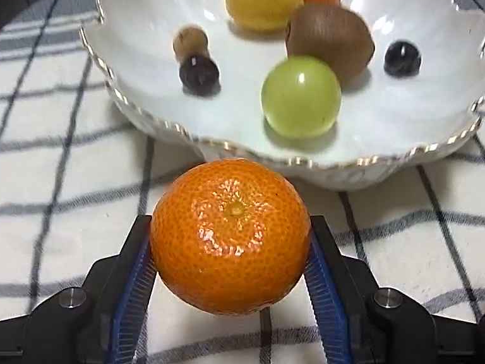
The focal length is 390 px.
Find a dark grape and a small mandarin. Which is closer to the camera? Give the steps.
Dark grape: at (200, 74), depth ≈ 25.8 cm
Small mandarin: at (232, 228), depth ≈ 9.5 cm
Comparison: 9.5 < 25.8
Answer: small mandarin
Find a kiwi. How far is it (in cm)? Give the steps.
Pixel: (326, 31)
Opposite edges: (290, 16), (369, 60)
Apparent size = √((369 − 290)² + (60 − 16)²) = 90 px
Actual size ≈ 6.2 cm
Distance from the camera = focal length × actual size / apparent size = 390 × 6.2 / 90 = 26.9 cm
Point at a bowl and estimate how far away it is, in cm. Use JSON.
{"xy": [393, 122], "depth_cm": 25.1}
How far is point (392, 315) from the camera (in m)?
0.07
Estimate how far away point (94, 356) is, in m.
0.06
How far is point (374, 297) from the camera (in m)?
0.07
